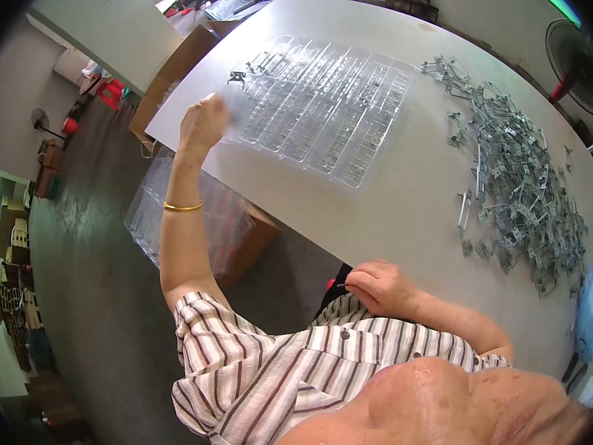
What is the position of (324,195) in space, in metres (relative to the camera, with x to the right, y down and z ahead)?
(0.055, -0.053, 0.447)

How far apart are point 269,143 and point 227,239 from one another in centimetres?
33.0

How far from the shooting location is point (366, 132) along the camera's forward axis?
0.390 meters

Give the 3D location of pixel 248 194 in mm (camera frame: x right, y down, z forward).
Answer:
(-106, -62, 498)

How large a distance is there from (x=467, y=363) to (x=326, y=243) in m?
0.336

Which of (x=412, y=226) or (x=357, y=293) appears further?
(x=412, y=226)

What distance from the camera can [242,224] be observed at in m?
0.727

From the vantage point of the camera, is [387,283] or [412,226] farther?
[412,226]

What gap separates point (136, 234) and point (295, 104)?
0.709m

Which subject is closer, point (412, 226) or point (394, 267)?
point (394, 267)

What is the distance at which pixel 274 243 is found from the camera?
48.22 inches

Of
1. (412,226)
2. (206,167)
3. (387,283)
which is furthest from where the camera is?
(206,167)

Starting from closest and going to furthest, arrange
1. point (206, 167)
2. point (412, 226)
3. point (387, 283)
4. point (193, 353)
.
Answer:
point (193, 353), point (387, 283), point (412, 226), point (206, 167)

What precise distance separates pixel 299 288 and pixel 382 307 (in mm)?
859

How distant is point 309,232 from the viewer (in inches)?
17.90

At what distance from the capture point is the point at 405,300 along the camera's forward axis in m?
0.331

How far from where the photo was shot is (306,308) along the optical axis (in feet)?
3.726

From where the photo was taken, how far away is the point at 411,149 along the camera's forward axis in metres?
0.417

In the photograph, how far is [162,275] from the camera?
311 mm

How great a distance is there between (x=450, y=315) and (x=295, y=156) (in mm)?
409

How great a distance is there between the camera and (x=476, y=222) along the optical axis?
368mm

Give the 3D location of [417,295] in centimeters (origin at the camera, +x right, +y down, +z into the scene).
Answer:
(20.9, 12.4, 33.7)

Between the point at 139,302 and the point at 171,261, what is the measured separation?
1.541 meters
